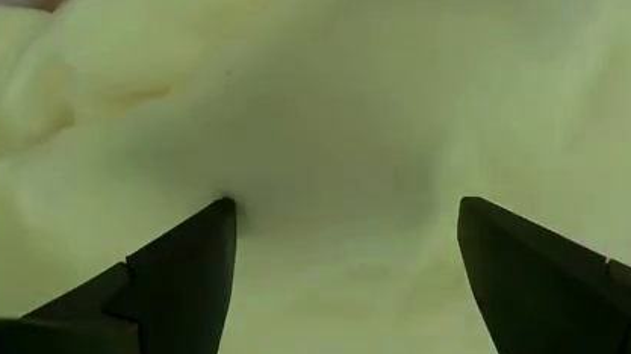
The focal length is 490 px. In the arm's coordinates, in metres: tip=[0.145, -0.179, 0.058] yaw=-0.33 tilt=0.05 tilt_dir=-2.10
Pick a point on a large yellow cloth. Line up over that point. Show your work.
Large yellow cloth: at (386, 79)
Spot straight below the gripper: (336, 155)
Error right in the picture ≈ 0.013 m
Error up in the picture ≈ 0.021 m
Picture right, in the arm's axes = (cos(yaw), sin(yaw)) = (cos(-0.33), sin(-0.33)) = (0.946, -0.324)
Picture up, in the arm's axes = (-sin(yaw), cos(yaw)) = (0.324, 0.946)
Move = error right · picture right + error up · picture up = 0.013 · (0.946, -0.324) + 0.021 · (0.324, 0.946) = (0.019, 0.016) m
Goal = tip + move = (0.145, -0.179) + (0.019, 0.016) = (0.164, -0.163) m
Length of the move = √(0.019² + 0.016²) = 0.025 m
Lined up before moving (within 0.02 m)? 0.025 ≥ 0.02, so no
